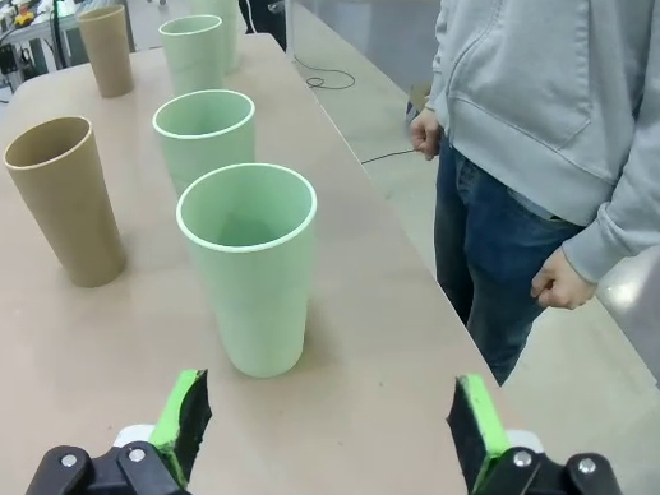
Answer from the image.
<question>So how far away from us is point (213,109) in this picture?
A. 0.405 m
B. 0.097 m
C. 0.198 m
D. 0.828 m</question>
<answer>A. 0.405 m</answer>
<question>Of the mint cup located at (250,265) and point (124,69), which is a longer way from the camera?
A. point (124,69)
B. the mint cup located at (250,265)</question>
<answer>A. point (124,69)</answer>
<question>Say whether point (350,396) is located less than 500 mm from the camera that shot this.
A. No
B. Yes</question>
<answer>B. Yes</answer>
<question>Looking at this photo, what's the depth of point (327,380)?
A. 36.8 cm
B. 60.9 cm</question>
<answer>A. 36.8 cm</answer>
